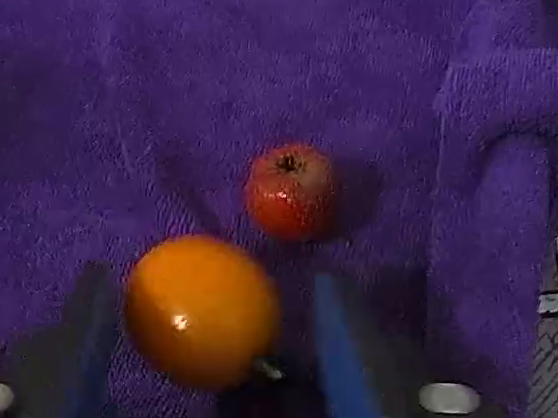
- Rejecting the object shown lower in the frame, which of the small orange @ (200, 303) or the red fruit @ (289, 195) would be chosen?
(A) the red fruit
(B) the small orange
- A
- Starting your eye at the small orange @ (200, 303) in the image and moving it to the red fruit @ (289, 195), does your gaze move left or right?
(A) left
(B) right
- B
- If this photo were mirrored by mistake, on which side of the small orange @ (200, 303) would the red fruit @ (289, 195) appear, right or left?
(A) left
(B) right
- A
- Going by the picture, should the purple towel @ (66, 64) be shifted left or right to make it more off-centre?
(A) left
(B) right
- A
